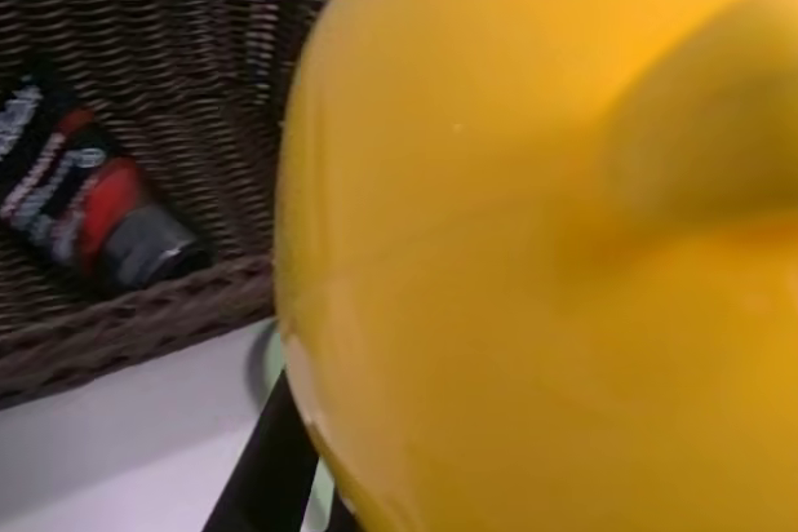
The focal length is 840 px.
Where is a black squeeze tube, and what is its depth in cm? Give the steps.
Pixel: (44, 171)
Edge pixels: (33, 249), (127, 155)
Apparent size = √((127 - 33)² + (249 - 155)²) = 133 px
Physical size ≈ 5.8 cm
Distance = focal length · physical size / apparent size = 840 · 5.8 / 133 = 36.6 cm
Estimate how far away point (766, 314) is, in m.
0.06
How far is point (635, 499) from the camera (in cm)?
6.5
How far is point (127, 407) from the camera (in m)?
0.37
